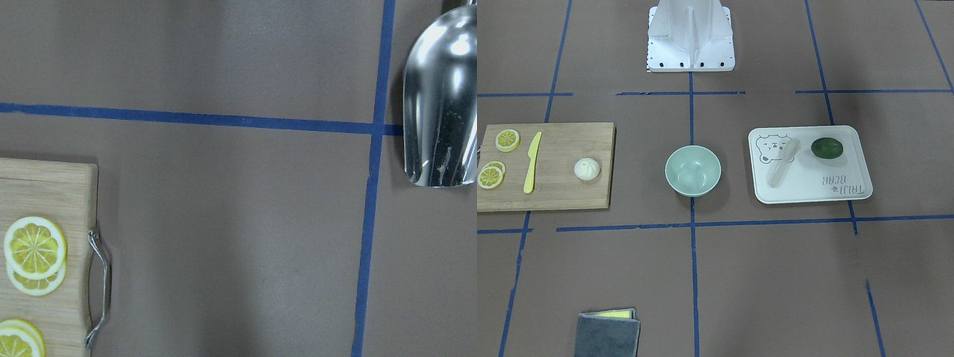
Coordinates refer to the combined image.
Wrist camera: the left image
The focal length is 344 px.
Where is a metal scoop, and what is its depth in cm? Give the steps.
Location: (440, 96)
Endpoints: (439, 16), (439, 187)
Size in the image = 187 − 16 = 171 px
True size ≈ 14.3 cm
Depth = focal length × true size / size in the image = 344 × 14.3 / 171 = 28.8 cm
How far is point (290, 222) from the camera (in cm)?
32.8
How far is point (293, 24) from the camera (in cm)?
31.6
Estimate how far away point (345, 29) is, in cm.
31.4
